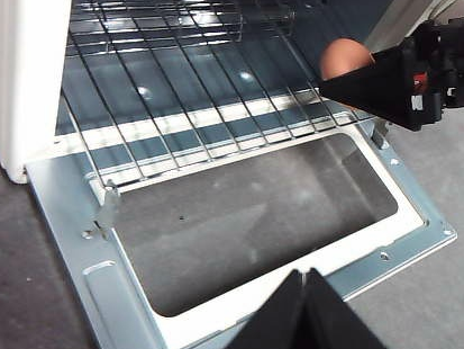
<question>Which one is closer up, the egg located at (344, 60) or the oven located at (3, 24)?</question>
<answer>The oven</answer>
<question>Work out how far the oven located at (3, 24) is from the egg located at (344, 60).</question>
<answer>23.7 centimeters</answer>
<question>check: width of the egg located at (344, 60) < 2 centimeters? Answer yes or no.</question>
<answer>No</answer>
